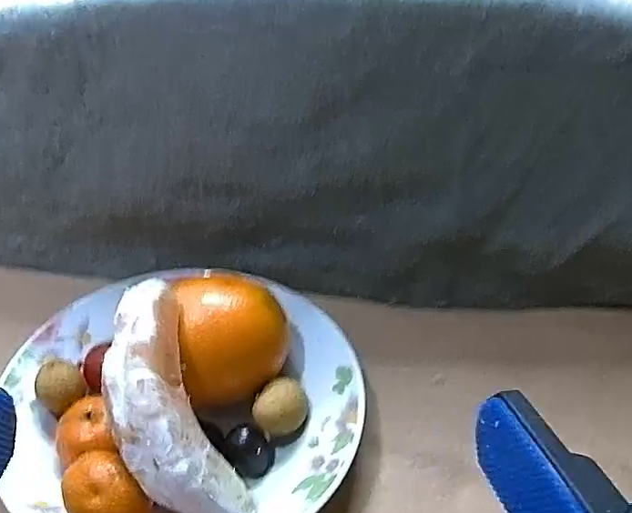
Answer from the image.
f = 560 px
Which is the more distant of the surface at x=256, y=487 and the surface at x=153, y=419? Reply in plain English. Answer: The surface at x=256, y=487.
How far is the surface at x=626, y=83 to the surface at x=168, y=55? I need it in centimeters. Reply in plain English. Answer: They're about 22.5 cm apart.
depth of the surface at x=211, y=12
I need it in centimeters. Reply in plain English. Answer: Close to 24.0 cm.
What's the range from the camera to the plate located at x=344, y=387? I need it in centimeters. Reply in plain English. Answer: Approximately 25.4 cm.
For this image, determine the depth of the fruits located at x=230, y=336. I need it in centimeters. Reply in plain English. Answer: Looks like 24.0 cm.
